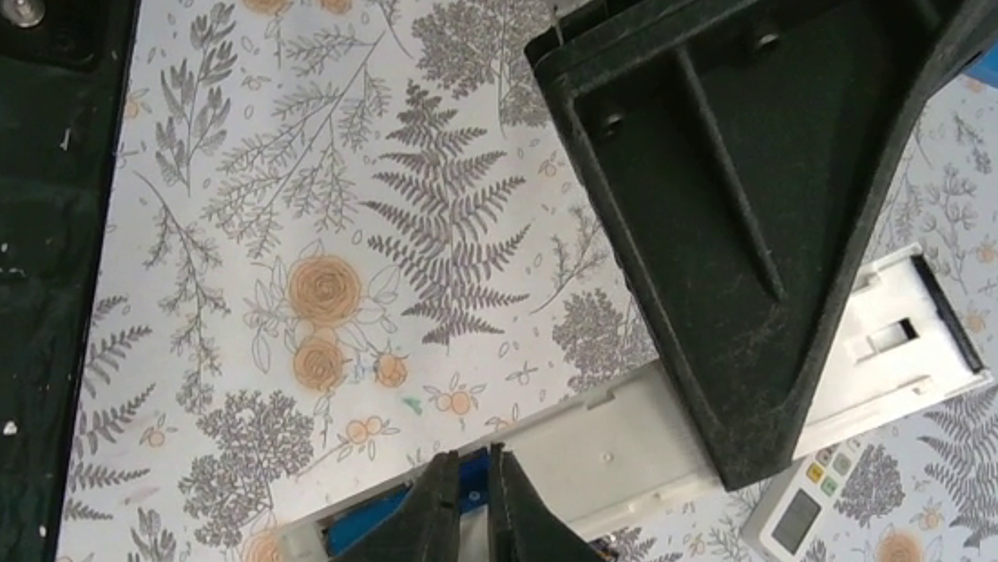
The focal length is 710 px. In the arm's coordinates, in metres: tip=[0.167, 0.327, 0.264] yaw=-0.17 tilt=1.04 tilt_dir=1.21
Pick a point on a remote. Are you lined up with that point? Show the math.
Remote: pixel (625, 450)
Where the gripper would land, going straight down: (474, 467)
Offset right in the picture ~ 0.028 m
Offset up in the picture ~ 0.004 m
Picture right, in the arm's axes = (cos(yaw), sin(yaw)) = (cos(-0.17), sin(-0.17)) = (0.986, -0.169)
Picture up, in the arm's axes = (-sin(yaw), cos(yaw)) = (0.169, 0.986)
Move = offset right * picture right + offset up * picture up = 0.028 * (0.986, -0.169) + 0.004 * (0.169, 0.986) = (0.028, -0.001) m
New position = tip + move = (0.167, 0.327) + (0.028, -0.001) = (0.195, 0.326) m
Distance to move = sqrt(0.028**2 + (-0.001)**2) = 0.028 m
Lined up (within 0.02 m)? 0.028 >= 0.02, so no
